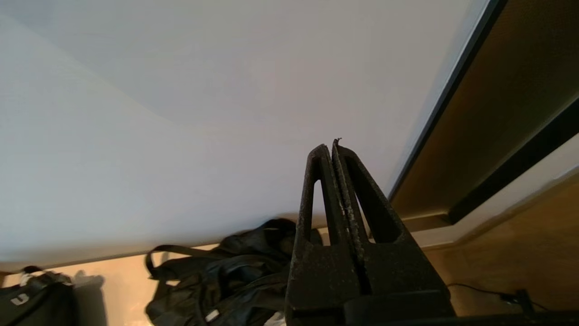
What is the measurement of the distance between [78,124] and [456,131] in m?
0.526

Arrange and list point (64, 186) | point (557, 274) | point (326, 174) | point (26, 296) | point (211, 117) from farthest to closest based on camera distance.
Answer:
point (557, 274), point (26, 296), point (64, 186), point (211, 117), point (326, 174)

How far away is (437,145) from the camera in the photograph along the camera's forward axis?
0.488m

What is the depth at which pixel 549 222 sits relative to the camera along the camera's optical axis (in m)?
1.424

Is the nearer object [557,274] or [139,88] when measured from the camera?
[139,88]

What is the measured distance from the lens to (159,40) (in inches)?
10.32

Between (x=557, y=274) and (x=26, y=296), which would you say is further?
(x=557, y=274)

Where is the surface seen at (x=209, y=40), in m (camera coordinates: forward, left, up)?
(0.269, 0.076, 0.117)

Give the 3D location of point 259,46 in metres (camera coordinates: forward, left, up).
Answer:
(0.280, 0.031, 0.116)

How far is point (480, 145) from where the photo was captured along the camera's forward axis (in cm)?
51.3

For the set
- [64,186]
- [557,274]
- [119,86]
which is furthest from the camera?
[557,274]

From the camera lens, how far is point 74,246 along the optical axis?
691mm

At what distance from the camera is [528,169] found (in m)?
0.585

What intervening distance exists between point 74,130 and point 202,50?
20.3 centimetres

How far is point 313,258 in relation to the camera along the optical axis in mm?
78

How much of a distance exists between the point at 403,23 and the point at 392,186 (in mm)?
381

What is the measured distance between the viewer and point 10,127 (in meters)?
0.330

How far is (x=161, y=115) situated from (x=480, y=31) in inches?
14.00

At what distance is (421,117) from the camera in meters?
0.410

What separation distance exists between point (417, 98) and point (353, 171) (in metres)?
0.307

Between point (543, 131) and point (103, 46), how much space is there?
0.650 metres

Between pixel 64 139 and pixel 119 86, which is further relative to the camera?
pixel 64 139

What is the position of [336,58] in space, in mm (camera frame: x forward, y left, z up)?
(303, -47, 113)
